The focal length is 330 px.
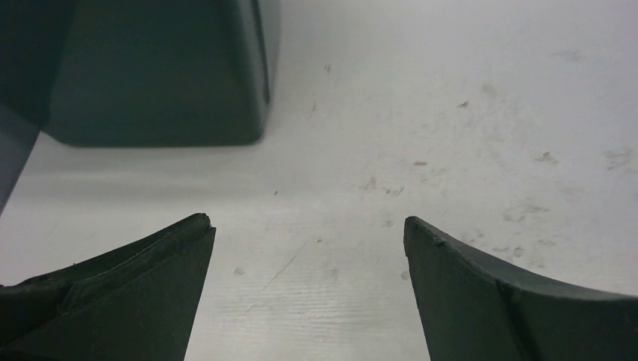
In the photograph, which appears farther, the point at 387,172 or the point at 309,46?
the point at 309,46

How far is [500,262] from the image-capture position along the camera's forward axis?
0.296 feet

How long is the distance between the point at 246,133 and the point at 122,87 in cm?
10.3

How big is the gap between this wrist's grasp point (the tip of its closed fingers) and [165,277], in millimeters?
64

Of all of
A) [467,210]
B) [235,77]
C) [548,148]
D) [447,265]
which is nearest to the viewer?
[447,265]

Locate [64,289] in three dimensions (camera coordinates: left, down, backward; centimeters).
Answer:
(5.0, 2.1, -6.4)

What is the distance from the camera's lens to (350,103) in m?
0.350

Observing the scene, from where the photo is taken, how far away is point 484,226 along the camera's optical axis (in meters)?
0.284

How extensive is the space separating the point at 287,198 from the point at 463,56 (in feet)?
0.885

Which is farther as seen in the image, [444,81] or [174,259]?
[444,81]

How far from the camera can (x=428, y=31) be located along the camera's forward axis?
0.399 m

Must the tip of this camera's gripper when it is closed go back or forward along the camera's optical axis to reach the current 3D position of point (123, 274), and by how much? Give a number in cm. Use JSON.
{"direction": "back", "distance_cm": 6.7}

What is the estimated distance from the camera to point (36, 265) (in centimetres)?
27.5

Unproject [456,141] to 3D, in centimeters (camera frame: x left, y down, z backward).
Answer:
(-13.9, -4.4, -32.5)

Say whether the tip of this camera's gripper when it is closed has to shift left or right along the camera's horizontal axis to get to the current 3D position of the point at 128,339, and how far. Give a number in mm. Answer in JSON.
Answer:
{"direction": "left", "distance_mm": 44}

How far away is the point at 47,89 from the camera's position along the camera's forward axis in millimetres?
245

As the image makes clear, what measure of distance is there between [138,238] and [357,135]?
0.225 m

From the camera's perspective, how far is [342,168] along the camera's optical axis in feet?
1.029

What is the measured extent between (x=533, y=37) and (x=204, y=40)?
395 millimetres

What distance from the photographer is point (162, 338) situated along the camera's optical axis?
10.3cm

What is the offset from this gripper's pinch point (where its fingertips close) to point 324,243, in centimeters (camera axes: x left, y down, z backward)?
(-1.1, 3.3, -13.0)

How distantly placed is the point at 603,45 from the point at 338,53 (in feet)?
1.035

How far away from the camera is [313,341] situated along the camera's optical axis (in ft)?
0.804

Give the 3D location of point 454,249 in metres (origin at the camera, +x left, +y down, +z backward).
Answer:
(-0.042, 0.020, -0.099)

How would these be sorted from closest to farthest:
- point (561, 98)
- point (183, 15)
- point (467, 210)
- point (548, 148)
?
point (183, 15)
point (467, 210)
point (548, 148)
point (561, 98)

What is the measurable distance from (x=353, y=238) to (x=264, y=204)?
8.5 centimetres

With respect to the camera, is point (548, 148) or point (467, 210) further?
point (548, 148)
